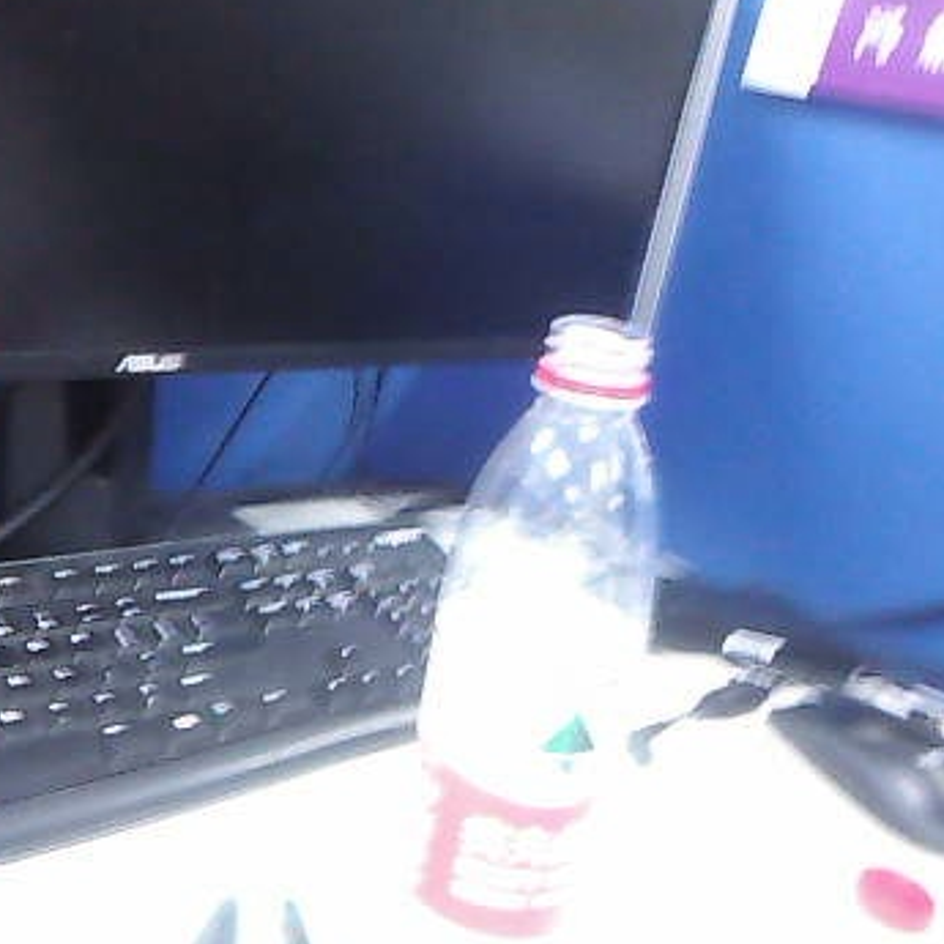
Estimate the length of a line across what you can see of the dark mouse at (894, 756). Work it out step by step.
Physical size ≈ 4.3 cm
Opposite edges: (859, 801), (917, 728)
Apparent size = √((917 - 859)² + (801 - 728)²) = 93 px
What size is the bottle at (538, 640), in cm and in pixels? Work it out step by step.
Physical size ≈ 19.1 cm
Opposite edges: (486, 928), (597, 319)
Apparent size = √((597 - 486)² + (928 - 319)²) = 619 px
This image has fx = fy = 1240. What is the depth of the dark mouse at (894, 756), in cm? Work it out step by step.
Depth = focal length × physical size / apparent size = 1240 × 4.3 / 93 = 57.3 cm
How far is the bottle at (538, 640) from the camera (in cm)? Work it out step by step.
Depth = focal length × physical size / apparent size = 1240 × 19.1 / 619 = 38.3 cm
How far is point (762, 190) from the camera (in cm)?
87.7
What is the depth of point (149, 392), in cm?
59.5
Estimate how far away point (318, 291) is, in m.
0.579
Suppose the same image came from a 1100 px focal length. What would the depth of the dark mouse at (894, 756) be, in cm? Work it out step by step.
Depth = focal length × physical size / apparent size = 1100 × 4.3 / 93 = 50.9 cm
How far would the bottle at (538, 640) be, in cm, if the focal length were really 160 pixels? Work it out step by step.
Depth = focal length × physical size / apparent size = 160 × 19.1 / 619 = 4.9 cm
